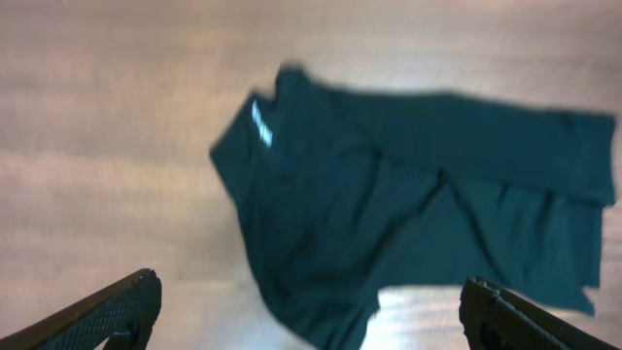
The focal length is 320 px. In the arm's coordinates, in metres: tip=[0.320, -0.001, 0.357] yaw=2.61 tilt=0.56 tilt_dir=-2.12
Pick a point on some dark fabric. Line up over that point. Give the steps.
Dark fabric: at (432, 189)
Where the gripper would land: (308, 225)
Error right in the picture ≈ 0.181 m
Error up in the picture ≈ 0.053 m
Picture right, in the arm's axes = (cos(yaw), sin(yaw)) = (cos(2.61), sin(2.61)) = (-0.862, 0.507)
Picture up, in the arm's axes = (-sin(yaw), cos(yaw)) = (-0.507, -0.862)
Move = error right * picture right + error up * picture up = 0.181 * (-0.862, 0.507) + 0.053 * (-0.507, -0.862) = (-0.183, 0.046) m
Target = tip + move = (0.320, -0.001) + (-0.183, 0.046) = (0.137, 0.045) m
Distance to move = sqrt((-0.183)^2 + 0.046^2) = 0.189 m
Lined up already (within 0.02 m)? 0.189 >= 0.02, so no
